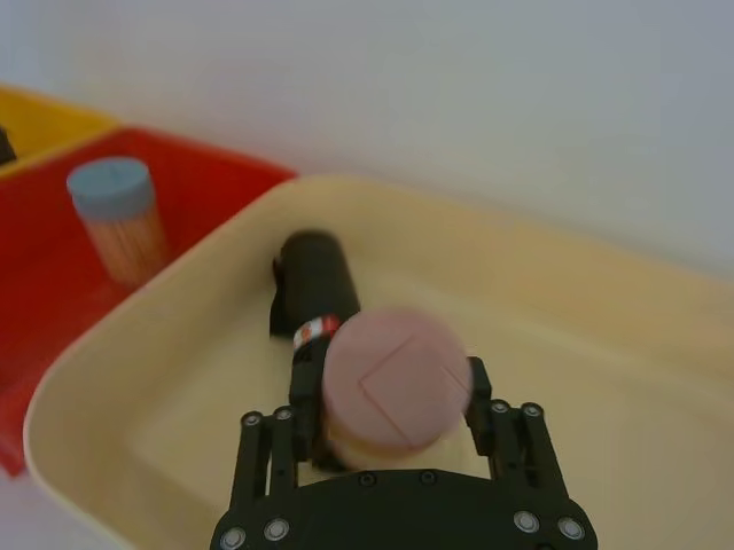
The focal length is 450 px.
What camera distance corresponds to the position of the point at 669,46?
23.4cm

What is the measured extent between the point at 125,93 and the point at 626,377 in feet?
1.679

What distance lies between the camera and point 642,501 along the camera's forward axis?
240mm

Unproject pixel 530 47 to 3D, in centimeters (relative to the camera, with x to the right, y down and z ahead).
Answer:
(9.6, -13.6, 26.7)

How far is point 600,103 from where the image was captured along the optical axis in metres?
0.266

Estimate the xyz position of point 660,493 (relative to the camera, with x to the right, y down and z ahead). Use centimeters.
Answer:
(15.8, 11.9, 24.3)

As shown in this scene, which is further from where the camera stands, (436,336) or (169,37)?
(169,37)

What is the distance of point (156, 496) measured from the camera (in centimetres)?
22.5

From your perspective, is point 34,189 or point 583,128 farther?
point 34,189

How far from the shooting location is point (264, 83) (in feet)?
1.232

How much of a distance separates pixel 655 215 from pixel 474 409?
0.716 feet

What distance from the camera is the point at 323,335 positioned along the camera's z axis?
0.246 meters

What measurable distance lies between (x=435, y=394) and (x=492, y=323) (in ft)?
0.597

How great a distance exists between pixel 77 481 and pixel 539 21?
0.326m

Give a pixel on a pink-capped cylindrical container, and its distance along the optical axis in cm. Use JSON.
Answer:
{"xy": [390, 384], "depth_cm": 15.3}

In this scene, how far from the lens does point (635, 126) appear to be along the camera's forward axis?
10.37 inches

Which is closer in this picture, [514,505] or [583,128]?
[514,505]

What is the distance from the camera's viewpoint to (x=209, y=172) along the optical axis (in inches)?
14.33
